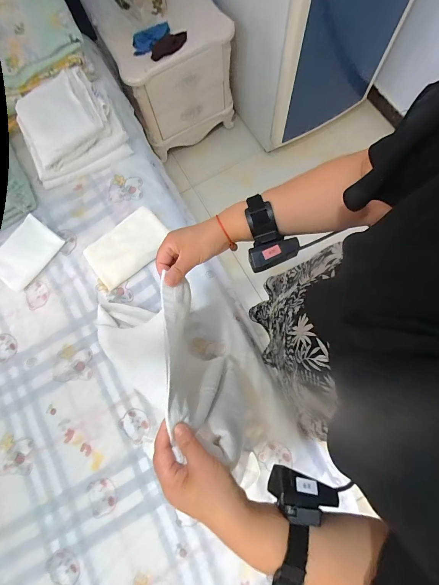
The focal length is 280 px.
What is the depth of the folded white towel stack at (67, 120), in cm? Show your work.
Endpoints: (47, 80), (91, 172)
Real size ≈ 32.3 cm
Size in the image = √((91 − 47)² + (172 − 80)²) = 102 px
Distance from the camera = focal length × real size / size in the image = 280 × 32.3 / 102 = 88.7 cm
